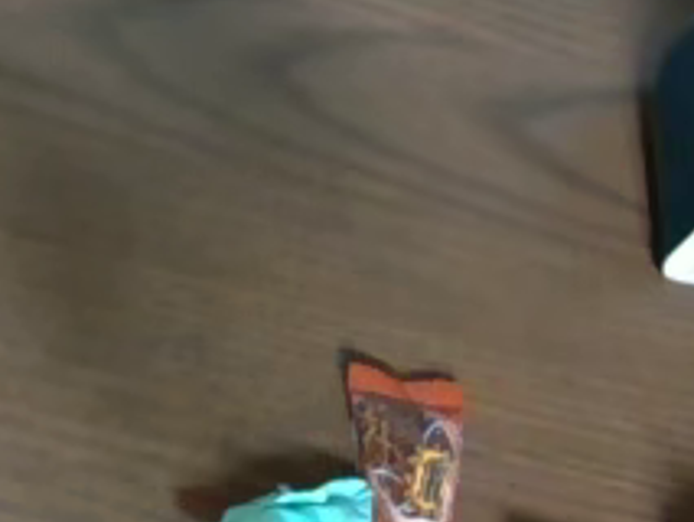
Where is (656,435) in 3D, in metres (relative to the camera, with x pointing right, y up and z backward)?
(0.129, -0.074, -0.485)

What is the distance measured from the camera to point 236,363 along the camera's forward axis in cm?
43.9

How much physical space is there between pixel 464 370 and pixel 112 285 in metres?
0.15

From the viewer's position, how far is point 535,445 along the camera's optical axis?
46.6 centimetres

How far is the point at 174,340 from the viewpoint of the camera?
1.426ft

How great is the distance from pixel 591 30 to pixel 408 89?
106mm

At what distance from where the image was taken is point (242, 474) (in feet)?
1.39

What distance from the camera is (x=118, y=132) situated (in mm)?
459

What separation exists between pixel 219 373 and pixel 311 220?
0.270ft

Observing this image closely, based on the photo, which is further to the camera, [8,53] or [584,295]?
[584,295]

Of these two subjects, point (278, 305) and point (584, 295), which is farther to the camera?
point (584, 295)

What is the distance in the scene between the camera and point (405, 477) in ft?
1.37

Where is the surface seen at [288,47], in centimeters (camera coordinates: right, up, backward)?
(-2.9, 10.1, -50.0)

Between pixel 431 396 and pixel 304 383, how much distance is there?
54mm

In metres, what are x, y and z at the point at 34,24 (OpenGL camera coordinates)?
(-0.143, 0.108, -0.466)

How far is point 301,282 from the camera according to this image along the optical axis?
46.1 centimetres

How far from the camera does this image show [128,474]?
0.41 meters

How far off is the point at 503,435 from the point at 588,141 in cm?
15.3

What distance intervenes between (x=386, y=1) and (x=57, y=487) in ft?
0.92

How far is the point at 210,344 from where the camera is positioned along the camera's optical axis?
1.439 feet
